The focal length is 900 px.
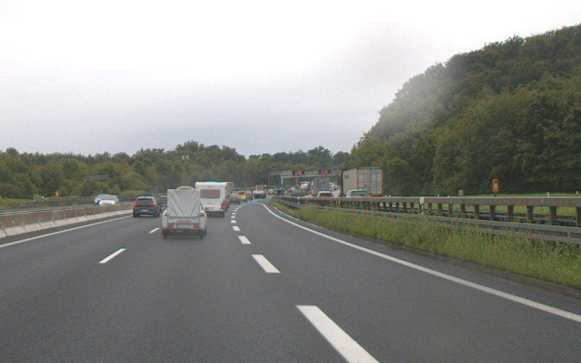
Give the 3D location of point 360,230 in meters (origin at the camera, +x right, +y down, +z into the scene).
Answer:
(2.90, 1.93, 37.91)

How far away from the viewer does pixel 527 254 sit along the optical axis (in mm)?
19405

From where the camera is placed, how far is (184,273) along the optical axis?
743 inches

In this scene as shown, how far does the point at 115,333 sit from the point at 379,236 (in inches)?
965

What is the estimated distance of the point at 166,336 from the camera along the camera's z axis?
9.95 metres

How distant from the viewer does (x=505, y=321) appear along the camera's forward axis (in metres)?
11.6

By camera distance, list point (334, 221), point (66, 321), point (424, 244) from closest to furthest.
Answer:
1. point (66, 321)
2. point (424, 244)
3. point (334, 221)

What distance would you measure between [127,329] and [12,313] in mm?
2373

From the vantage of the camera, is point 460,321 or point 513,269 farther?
point 513,269

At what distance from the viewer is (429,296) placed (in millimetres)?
14703

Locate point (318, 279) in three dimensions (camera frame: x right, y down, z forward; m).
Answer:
(0.54, 1.81, 17.62)

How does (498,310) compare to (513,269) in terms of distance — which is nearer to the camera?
(498,310)

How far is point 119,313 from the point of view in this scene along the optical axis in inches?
468

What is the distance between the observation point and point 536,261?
60.8 feet

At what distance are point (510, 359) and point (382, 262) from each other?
1369cm

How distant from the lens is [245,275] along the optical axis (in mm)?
17929

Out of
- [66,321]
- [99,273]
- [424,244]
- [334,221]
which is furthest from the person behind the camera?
[334,221]

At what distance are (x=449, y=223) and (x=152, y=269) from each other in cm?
1048

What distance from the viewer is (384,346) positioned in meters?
9.59

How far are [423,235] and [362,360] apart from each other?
18974 mm

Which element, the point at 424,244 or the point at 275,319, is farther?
the point at 424,244

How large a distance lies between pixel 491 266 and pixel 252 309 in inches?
367

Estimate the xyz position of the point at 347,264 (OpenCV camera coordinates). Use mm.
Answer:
(1356, 1888, 21653)
